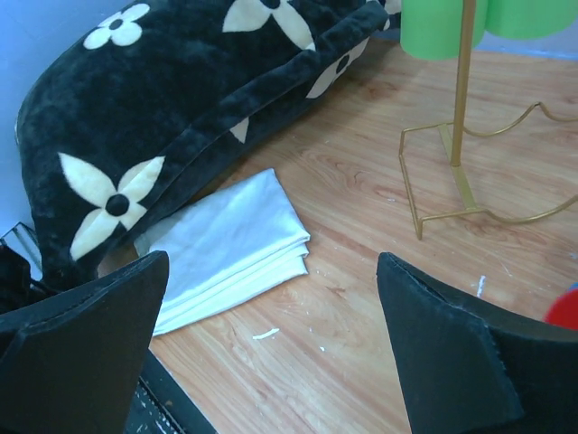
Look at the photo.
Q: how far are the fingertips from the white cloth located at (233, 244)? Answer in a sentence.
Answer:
It's 14.1 inches.
